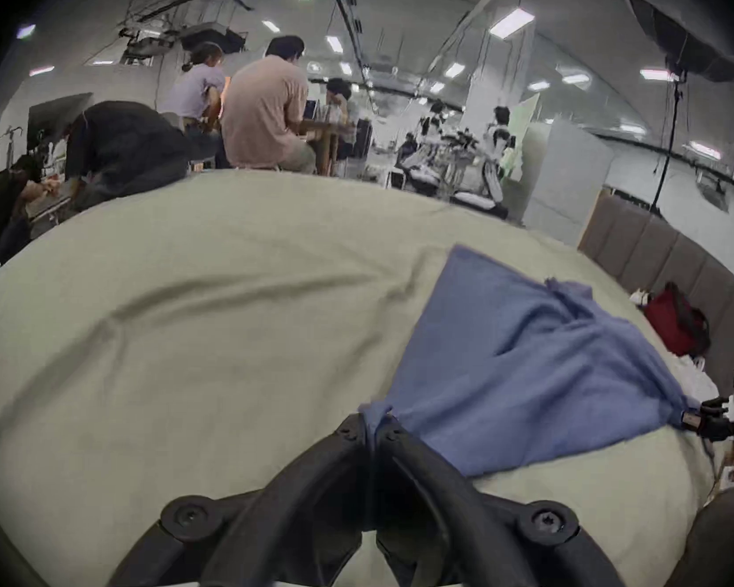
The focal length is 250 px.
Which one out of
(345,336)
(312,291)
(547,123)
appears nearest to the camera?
(345,336)

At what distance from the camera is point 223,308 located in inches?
7.79

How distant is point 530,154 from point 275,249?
3758mm

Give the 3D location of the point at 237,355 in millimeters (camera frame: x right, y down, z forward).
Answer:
(-94, 43, 163)

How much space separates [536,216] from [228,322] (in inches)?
136.46

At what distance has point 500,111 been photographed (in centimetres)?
215.1

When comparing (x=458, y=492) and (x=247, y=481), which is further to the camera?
(x=247, y=481)

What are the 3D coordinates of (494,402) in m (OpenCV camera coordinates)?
(0.087, 0.073, 0.145)

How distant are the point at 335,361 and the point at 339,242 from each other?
0.222 meters

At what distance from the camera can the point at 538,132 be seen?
240.5 cm

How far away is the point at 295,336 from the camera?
0.190 m

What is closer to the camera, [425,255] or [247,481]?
[247,481]

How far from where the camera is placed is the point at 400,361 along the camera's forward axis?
181mm

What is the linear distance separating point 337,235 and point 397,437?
1.110ft

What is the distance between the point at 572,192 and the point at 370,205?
3266mm

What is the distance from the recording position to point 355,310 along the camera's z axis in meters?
0.231

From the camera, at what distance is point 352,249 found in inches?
13.74

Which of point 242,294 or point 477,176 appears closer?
point 242,294

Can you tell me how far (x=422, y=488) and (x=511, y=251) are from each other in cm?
61.1

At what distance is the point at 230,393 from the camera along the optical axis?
0.452 feet

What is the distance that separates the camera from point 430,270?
13.42 inches

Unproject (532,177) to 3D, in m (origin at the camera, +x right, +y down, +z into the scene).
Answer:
(2.071, -1.515, 2.536)

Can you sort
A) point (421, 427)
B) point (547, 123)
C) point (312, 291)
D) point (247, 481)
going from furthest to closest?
point (547, 123) > point (312, 291) > point (421, 427) > point (247, 481)
